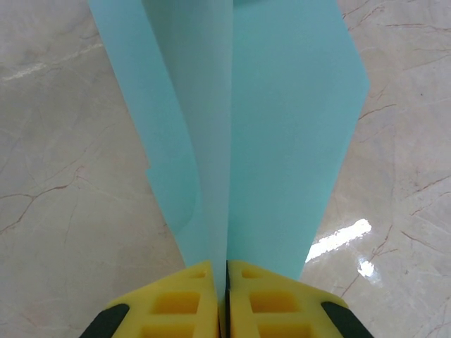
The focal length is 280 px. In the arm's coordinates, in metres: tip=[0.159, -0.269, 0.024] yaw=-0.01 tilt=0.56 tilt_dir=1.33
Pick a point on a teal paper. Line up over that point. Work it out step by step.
Teal paper: at (246, 136)
Going straight down, the gripper lands at: (219, 266)
Gap right in the image ≈ 0.011 m
Gap up in the image ≈ 0.049 m
Image right, in the arm's axes = (cos(yaw), sin(yaw)) = (cos(-0.01), sin(-0.01)) = (1.000, -0.010)
Image up, in the arm's axes = (-sin(yaw), cos(yaw)) = (0.010, 1.000)
Move = gap right · image right + gap up · image up = 0.011 · (1.000, -0.010) + 0.049 · (0.010, 1.000) = (0.011, 0.049) m
Goal = tip + move = (0.159, -0.269) + (0.011, 0.049) = (0.170, -0.220) m
Length of the move = √(0.011² + 0.049²) = 0.050 m
Lined up to begin with (within 0.02 m)? 0.050 ≥ 0.02, so no
